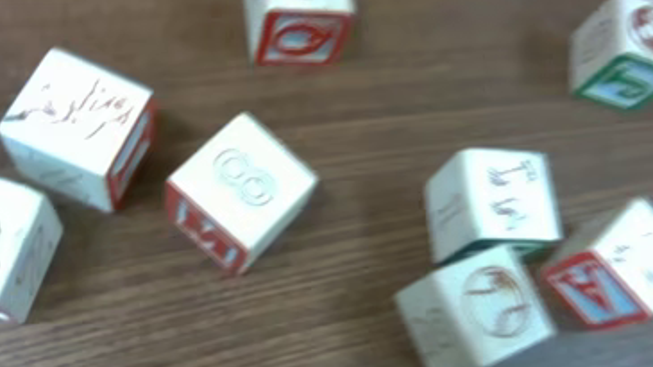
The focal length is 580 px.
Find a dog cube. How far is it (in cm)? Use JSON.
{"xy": [74, 129], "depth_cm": 15.6}
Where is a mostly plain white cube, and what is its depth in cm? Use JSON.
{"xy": [473, 310], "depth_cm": 17.0}
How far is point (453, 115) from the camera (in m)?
0.23
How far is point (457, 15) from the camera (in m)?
0.24
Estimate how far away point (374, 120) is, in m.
0.22
